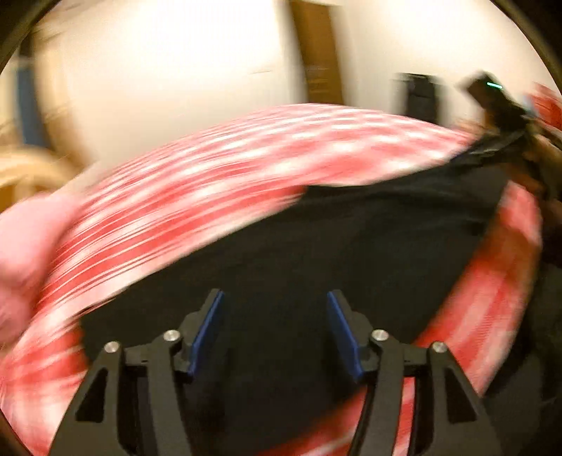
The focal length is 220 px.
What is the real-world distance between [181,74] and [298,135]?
179.5cm

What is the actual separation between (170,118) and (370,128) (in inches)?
71.74

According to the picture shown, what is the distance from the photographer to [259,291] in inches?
7.02

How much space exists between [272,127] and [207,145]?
10.30 inches

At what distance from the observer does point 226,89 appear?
1753mm

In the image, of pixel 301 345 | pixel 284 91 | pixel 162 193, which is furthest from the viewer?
pixel 284 91

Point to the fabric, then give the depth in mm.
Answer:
(369, 239), 203 mm

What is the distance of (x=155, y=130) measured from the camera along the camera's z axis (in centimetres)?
158.0

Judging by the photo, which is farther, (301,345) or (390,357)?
(301,345)

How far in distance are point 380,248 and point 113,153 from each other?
6.952 ft

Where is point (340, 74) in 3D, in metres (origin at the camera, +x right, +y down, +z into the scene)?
(0.811, -2.025, 1.968)

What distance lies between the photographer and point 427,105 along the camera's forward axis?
142.0cm

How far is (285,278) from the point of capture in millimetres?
186

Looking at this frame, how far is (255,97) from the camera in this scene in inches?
76.69

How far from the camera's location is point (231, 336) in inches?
5.75

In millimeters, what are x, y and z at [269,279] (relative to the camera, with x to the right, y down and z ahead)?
(-4, 35, 188)

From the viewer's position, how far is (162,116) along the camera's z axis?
156.1cm

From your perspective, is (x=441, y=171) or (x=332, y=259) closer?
(x=332, y=259)
